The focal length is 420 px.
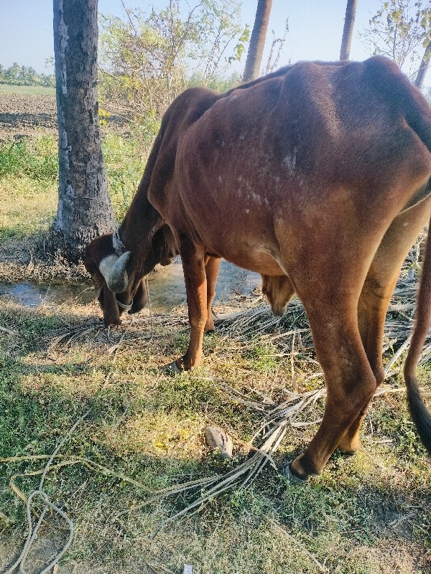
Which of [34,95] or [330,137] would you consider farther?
[34,95]

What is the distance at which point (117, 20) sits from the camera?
845 cm

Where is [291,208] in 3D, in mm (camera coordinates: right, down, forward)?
(380, -395, 2121)

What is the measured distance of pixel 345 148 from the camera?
194 centimetres

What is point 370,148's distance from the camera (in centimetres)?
190

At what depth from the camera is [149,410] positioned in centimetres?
314

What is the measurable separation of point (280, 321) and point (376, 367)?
1.74 metres

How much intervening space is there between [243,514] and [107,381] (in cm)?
157

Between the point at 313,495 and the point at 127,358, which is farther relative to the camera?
the point at 127,358

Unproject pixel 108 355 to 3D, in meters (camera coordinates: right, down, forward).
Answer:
(-0.96, 0.62, 3.80)

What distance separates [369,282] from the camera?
2451mm

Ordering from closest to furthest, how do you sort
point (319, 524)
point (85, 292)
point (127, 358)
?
point (319, 524) → point (127, 358) → point (85, 292)

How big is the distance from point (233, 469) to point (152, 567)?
2.36 ft

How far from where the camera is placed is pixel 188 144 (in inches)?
113

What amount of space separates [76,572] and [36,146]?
34.2ft

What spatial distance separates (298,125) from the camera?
2.10m

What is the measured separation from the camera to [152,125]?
7.72 meters

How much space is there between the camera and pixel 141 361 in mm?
3773

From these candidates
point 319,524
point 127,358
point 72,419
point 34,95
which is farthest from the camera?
point 34,95

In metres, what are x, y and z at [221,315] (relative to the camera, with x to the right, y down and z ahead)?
(0.07, 0.31, 4.59)

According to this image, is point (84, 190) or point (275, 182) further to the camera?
point (84, 190)

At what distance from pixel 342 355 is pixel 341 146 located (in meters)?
1.05

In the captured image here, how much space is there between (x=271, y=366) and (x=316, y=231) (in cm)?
191
